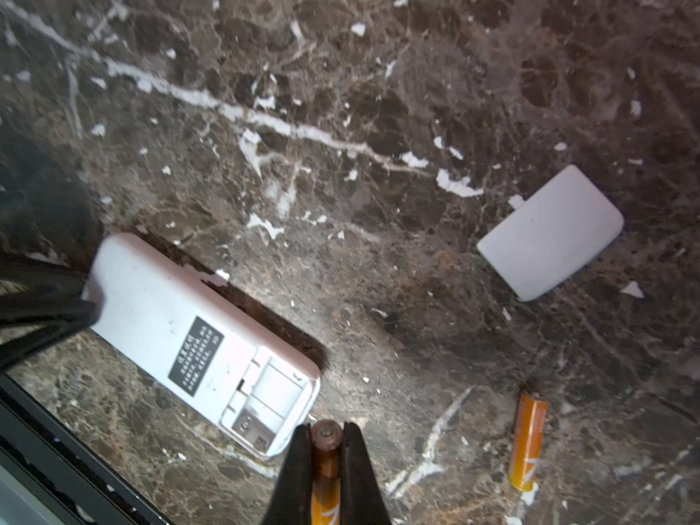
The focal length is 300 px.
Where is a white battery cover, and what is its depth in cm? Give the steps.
Location: (551, 232)
Edge pixels: (524, 201), (580, 268)
Size in pixels = √((580 − 524)² + (268 − 201)²) = 87 px
True size ≈ 3.5 cm
Depth = focal length × true size / size in pixels = 300 × 3.5 / 87 = 12.1 cm
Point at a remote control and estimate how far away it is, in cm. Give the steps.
Location: (160, 309)
Edge pixels: (162, 385), (228, 301)
Size in pixels = √((228 − 162)² + (385 − 301)²) = 107 px
True size ≈ 5.3 cm
Depth = focal length × true size / size in pixels = 300 × 5.3 / 107 = 14.9 cm
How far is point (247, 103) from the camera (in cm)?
14.6
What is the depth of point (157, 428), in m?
0.179
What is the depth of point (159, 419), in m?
0.178
